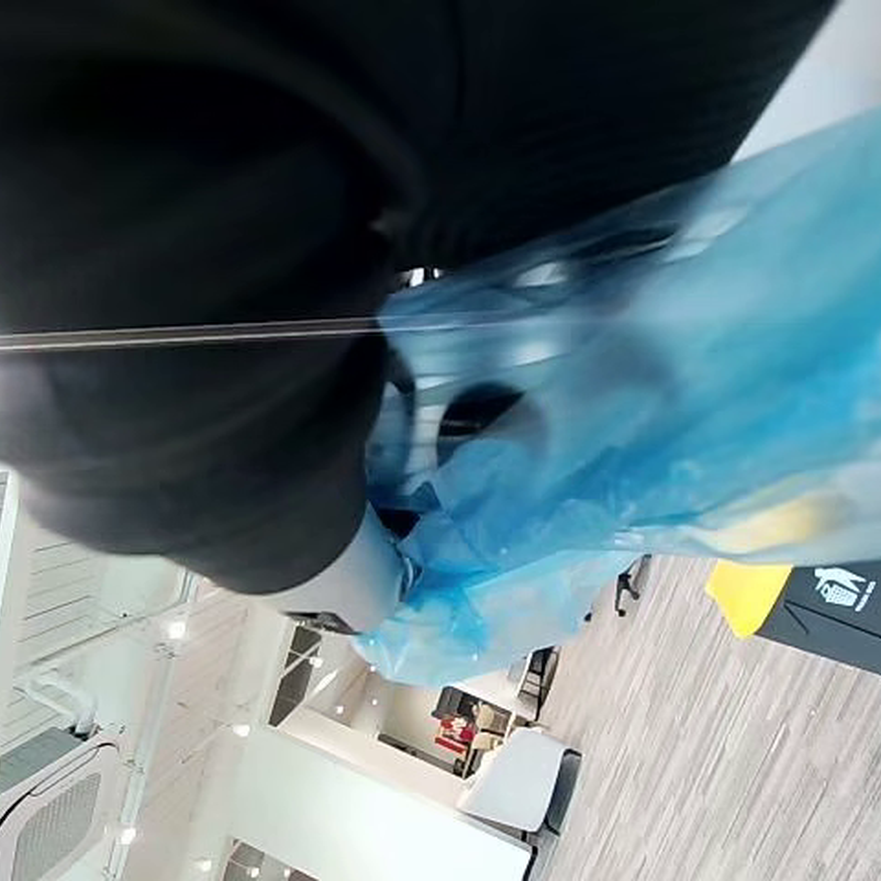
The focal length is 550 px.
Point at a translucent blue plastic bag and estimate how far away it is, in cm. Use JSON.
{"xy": [777, 358], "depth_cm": 12.8}
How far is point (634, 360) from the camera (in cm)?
14.3
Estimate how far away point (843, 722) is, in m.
1.27
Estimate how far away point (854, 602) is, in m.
1.08
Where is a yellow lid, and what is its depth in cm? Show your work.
Pixel: (749, 595)
Endpoints: (711, 574), (772, 605)
Size in the image = sqrt((772 - 711)^2 + (605 - 574)^2) = 68 px
Real size ≈ 14.6 cm
Distance = focal length * real size / size in the image = 550 * 14.6 / 68 = 118.1 cm
